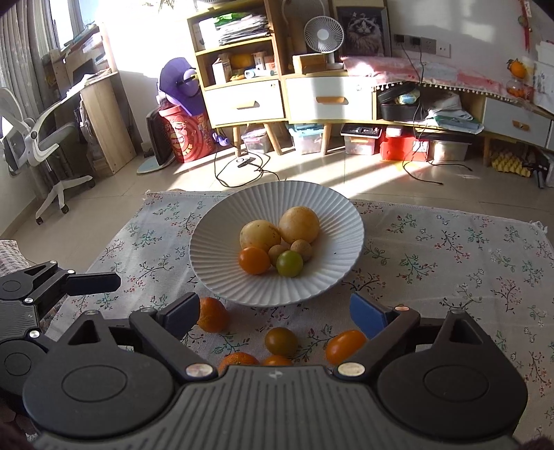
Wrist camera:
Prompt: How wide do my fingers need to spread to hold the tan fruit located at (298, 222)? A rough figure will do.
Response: 5 centimetres.

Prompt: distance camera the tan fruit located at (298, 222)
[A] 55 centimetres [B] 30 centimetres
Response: B

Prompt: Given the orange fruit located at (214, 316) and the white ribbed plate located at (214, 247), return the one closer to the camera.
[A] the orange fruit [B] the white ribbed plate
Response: A

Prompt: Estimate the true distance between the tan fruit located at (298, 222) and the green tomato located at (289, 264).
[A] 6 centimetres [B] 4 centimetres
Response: A

